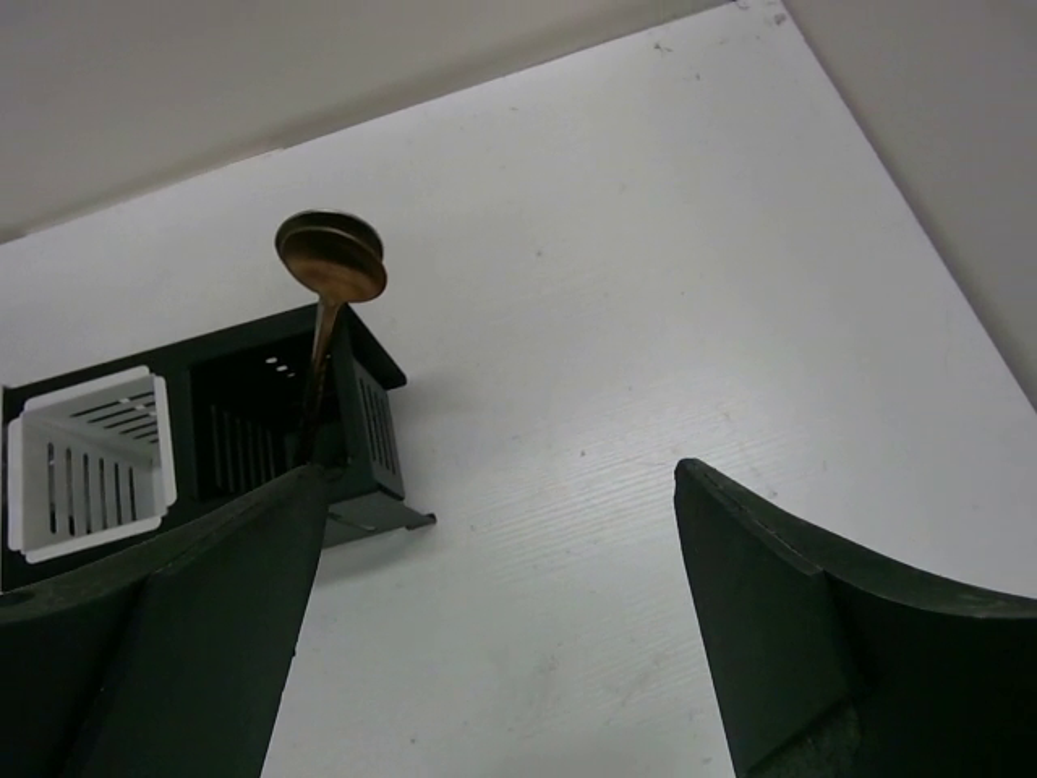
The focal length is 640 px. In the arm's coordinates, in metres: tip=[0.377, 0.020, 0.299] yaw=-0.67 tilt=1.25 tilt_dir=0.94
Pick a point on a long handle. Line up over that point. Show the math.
Long handle: at (326, 308)
Spot straight below the gripper: (561, 580)
Error right in the image ≈ -0.103 m
Error up in the image ≈ 0.116 m
Image right, in the arm's axes = (cos(yaw), sin(yaw)) = (cos(-0.67), sin(-0.67)) = (0.784, -0.621)
Image up, in the arm's axes = (-sin(yaw), cos(yaw)) = (0.621, 0.784)
Move = error right * image right + error up * image up = -0.103 * (0.784, -0.621) + 0.116 * (0.621, 0.784) = (-0.009, 0.155) m
Goal = tip + move = (0.377, 0.020) + (-0.009, 0.155) = (0.368, 0.175) m
Distance to move = sqrt((-0.009)^2 + 0.155^2) = 0.155 m
Already lined up (within 0.02 m)? 0.155 >= 0.02, so no
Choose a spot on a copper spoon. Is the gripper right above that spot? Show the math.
Copper spoon: at (329, 250)
Spot straight below the gripper: (561, 580)
Error right in the image ≈ -0.086 m
Error up in the image ≈ 0.122 m
Image right, in the arm's axes = (cos(yaw), sin(yaw)) = (cos(-0.67), sin(-0.67)) = (0.784, -0.621)
Image up, in the arm's axes = (-sin(yaw), cos(yaw)) = (0.621, 0.784)
Move = error right * image right + error up * image up = -0.086 * (0.784, -0.621) + 0.122 * (0.621, 0.784) = (0.008, 0.149) m
Goal = tip + move = (0.377, 0.020) + (0.008, 0.149) = (0.385, 0.169) m
Distance to move = sqrt(0.008^2 + 0.149^2) = 0.149 m
Lined up (within 0.02 m)? 0.149 >= 0.02, so no
